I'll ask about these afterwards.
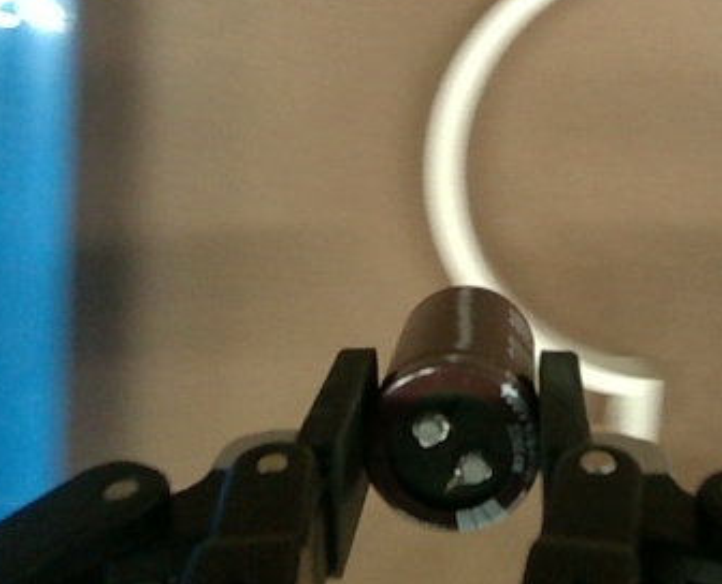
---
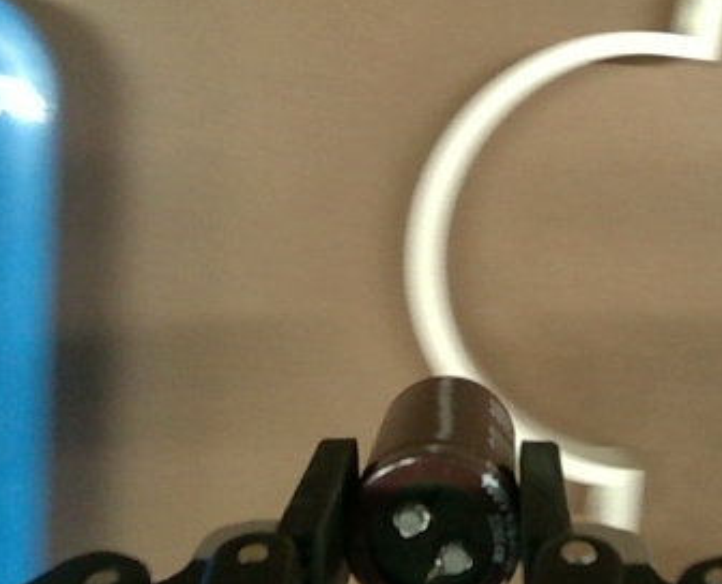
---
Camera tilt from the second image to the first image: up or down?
down
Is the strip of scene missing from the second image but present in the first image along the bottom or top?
bottom
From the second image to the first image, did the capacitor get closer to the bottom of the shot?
no
